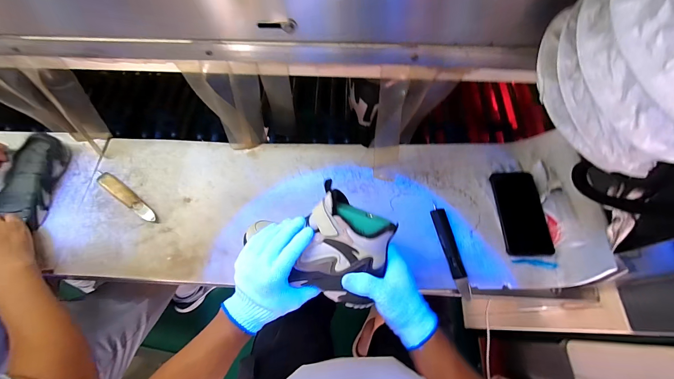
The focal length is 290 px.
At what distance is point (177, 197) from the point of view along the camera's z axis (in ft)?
1.95

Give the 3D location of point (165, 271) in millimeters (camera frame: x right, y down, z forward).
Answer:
(-313, 149, 533)

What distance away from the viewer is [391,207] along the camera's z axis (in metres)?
0.58

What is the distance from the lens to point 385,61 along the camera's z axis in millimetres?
444

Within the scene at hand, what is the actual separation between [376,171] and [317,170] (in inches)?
4.84

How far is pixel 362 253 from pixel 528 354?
0.78 m

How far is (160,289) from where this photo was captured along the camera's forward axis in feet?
2.31

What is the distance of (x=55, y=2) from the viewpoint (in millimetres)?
705

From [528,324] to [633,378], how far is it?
0.576 feet

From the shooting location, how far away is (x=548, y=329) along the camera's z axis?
0.62 meters

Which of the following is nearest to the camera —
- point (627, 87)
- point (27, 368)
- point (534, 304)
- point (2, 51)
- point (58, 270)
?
point (627, 87)

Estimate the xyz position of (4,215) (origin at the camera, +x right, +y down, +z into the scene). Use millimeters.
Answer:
(-604, 47, 531)

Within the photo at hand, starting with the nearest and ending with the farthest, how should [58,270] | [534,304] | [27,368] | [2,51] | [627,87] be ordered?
1. [627,87]
2. [27,368]
3. [2,51]
4. [58,270]
5. [534,304]

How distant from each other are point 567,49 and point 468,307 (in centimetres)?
98.2

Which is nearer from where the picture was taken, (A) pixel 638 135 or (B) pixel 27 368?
(A) pixel 638 135

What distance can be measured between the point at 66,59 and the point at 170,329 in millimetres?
975

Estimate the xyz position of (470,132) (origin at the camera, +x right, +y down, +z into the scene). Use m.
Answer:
(0.319, -0.138, 0.700)

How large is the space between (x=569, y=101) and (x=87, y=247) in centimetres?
78.9

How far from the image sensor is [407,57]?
432 mm

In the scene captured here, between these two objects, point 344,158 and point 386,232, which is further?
point 344,158

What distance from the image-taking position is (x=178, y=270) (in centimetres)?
53.3

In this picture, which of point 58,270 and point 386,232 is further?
point 58,270

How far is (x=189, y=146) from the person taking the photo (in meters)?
0.64
